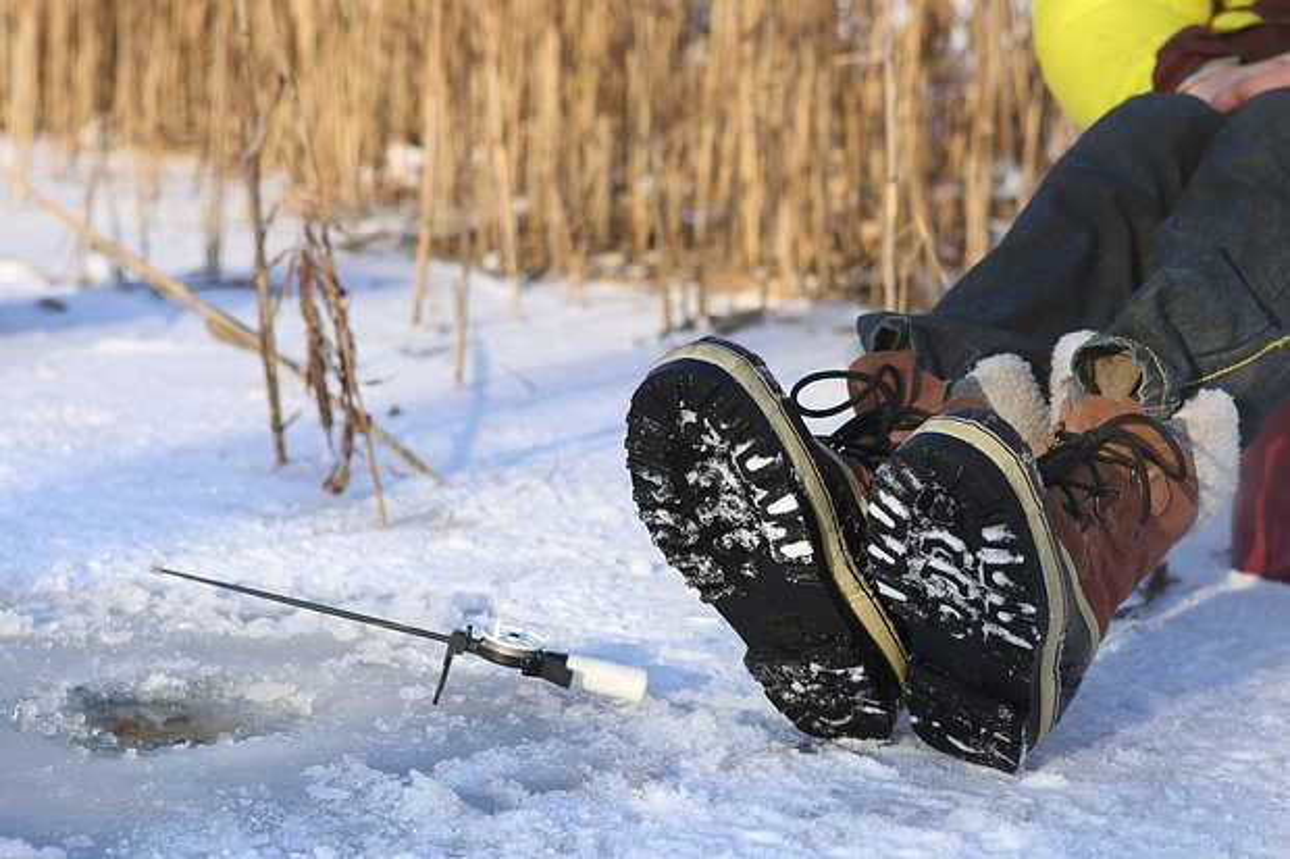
> Is it the winter boot seen at column 781, row 518 or the blue denim pant leg seen at column 1066, row 246 that's farther from the camera?
1. the winter boot
2. the blue denim pant leg
2
